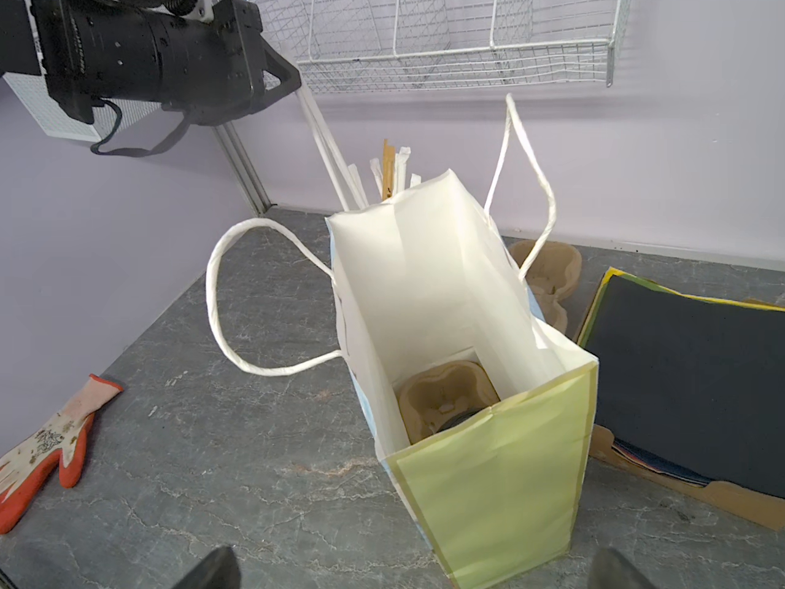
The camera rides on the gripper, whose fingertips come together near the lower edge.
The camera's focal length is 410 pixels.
<question>What is the current distance between the fingertips and the paper bag at column 491, row 492?
Options: 7.6 cm | 16.1 cm</question>
<answer>16.1 cm</answer>
<question>In order to align with the pulp cup carrier at column 444, row 397, should the arm translate left or right?
Options: left | right</question>
<answer>right</answer>
